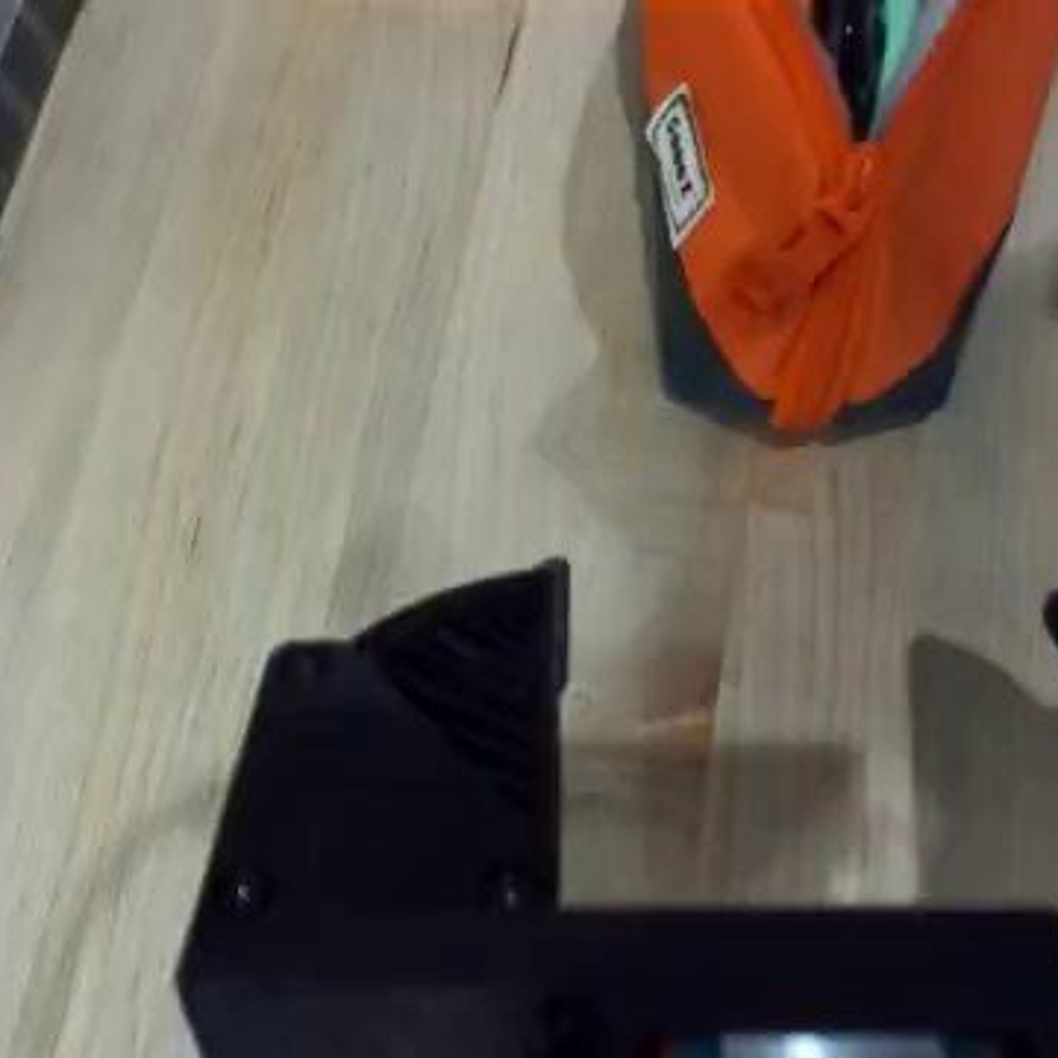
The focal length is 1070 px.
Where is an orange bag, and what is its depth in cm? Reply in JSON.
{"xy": [830, 233], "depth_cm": 22.3}
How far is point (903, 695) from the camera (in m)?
0.28
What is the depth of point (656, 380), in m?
0.30
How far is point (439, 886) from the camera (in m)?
0.13
